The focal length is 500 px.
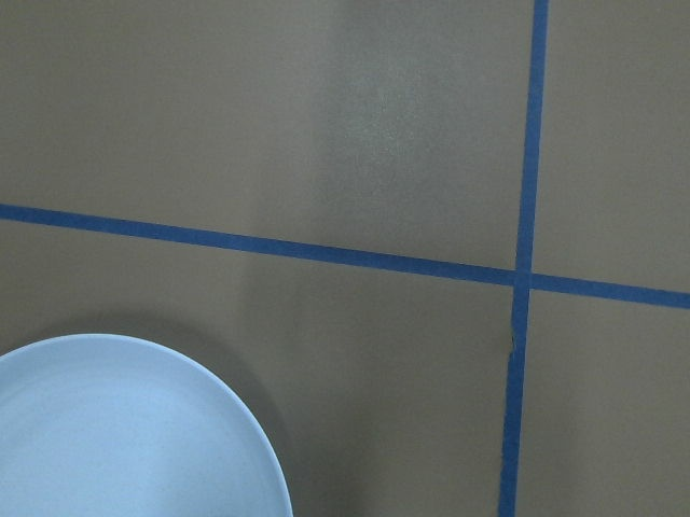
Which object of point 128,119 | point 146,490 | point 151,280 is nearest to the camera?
point 146,490

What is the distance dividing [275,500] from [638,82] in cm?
35.3

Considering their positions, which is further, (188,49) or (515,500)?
(188,49)

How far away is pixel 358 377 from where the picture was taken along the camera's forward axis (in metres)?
0.302

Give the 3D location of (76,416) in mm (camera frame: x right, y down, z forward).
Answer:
(-159, 94, 292)

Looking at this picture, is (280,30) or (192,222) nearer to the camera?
(192,222)

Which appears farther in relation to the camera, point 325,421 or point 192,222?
point 192,222

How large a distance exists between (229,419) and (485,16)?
314mm

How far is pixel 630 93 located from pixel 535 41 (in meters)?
0.073

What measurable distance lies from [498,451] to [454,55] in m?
0.259

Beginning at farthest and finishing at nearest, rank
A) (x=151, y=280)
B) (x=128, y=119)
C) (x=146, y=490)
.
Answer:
(x=128, y=119), (x=151, y=280), (x=146, y=490)

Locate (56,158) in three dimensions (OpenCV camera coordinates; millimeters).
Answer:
(-192, -65, 329)

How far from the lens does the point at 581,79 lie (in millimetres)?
339

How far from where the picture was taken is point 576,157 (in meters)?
0.329

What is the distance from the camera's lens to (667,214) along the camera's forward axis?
32.1cm

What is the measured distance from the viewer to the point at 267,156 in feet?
1.081

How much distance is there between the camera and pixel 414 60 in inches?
13.46

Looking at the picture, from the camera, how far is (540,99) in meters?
0.336

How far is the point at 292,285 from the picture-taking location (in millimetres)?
313

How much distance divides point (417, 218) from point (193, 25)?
8.15 inches

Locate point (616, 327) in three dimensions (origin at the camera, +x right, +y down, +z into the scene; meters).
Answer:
(0.166, 0.044, 0.307)

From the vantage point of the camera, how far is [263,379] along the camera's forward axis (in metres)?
0.302

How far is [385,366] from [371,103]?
0.173 meters
